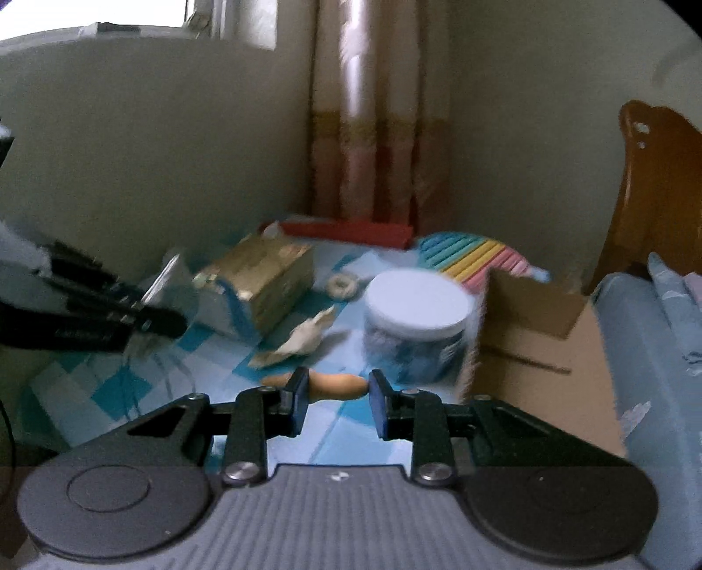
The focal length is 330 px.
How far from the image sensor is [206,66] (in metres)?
0.36

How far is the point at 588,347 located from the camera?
0.26 m

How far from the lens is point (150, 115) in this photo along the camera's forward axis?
320 mm

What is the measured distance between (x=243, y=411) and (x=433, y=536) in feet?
0.22

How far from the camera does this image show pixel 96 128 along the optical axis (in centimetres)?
25.6

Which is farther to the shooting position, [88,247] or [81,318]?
[88,247]

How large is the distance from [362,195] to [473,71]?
0.72 meters

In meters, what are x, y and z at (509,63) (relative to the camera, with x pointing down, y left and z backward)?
(-0.801, -0.562, -0.773)

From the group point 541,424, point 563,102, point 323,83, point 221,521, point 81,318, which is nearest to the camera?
point 221,521

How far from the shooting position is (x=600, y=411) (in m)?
0.18

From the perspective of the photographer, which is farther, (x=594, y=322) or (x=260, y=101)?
(x=260, y=101)

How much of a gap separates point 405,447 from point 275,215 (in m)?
0.55

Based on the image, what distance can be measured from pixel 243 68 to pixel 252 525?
1.978 feet

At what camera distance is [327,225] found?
1.834 ft

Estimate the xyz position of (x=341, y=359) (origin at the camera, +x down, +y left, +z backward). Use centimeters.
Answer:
(5.6, 0.0, -31.3)

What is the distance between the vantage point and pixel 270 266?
0.34 metres

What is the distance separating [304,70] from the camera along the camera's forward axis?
1.916ft

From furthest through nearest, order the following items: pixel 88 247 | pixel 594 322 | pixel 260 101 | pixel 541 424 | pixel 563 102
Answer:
pixel 563 102, pixel 260 101, pixel 88 247, pixel 594 322, pixel 541 424

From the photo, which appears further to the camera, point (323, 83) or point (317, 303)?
point (323, 83)

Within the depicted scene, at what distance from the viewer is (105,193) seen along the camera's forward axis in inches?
11.96

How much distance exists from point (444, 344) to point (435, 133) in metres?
0.77

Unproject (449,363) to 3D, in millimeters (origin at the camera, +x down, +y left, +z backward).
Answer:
(57, -98, -285)

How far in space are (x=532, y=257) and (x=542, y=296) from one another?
0.93 metres
